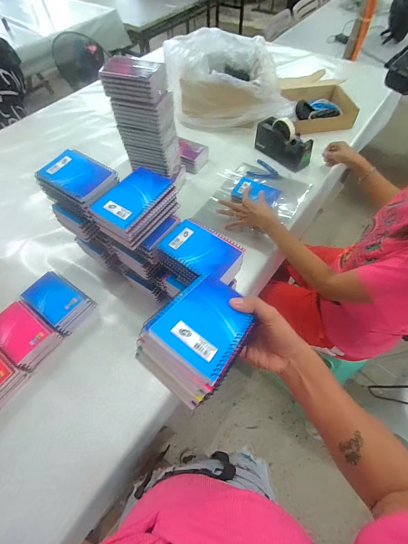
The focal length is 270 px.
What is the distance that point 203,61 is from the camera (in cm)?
96.4

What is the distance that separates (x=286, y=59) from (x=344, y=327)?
1593 millimetres

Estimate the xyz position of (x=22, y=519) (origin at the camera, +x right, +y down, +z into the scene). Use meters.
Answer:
(-0.307, 0.419, 0.459)

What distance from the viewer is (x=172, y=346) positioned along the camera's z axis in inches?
10.48

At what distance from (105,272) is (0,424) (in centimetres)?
38.5

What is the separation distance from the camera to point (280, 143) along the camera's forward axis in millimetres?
933

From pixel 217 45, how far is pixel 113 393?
1257 mm

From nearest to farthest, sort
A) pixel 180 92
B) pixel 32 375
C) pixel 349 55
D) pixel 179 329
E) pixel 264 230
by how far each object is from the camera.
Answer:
pixel 179 329
pixel 32 375
pixel 264 230
pixel 180 92
pixel 349 55

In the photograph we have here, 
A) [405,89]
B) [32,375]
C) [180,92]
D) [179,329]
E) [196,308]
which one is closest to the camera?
[179,329]

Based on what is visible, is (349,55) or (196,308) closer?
(196,308)

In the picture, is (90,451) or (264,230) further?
(264,230)

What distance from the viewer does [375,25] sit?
1.88 m

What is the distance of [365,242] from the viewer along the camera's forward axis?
611 mm

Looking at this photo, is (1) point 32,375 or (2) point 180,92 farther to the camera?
(2) point 180,92

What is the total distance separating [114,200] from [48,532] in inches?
22.17

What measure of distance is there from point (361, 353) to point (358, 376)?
0.85m

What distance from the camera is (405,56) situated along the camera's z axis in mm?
399

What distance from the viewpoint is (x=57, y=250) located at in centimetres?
77.1

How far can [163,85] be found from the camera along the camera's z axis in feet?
2.21

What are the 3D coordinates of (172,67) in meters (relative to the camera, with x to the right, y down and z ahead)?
(-0.122, -0.786, 1.039)

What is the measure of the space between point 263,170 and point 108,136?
67.2 cm

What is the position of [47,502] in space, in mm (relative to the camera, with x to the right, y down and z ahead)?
(-272, 401, 471)

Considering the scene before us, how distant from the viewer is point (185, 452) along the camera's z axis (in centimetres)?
125.1
